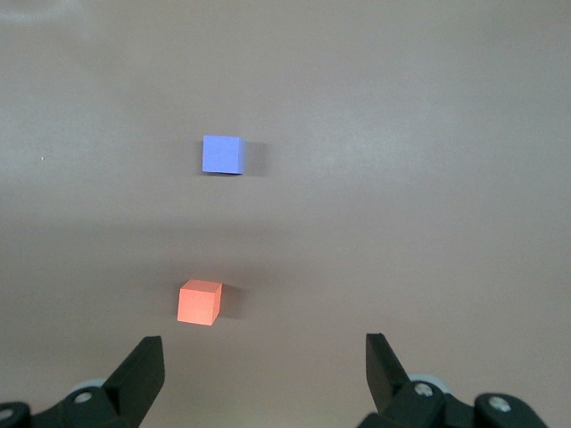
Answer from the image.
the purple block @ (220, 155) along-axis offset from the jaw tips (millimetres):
424
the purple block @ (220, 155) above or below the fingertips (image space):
above
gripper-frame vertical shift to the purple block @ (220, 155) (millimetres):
up: 111
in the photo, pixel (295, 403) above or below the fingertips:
below
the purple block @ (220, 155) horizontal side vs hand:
left
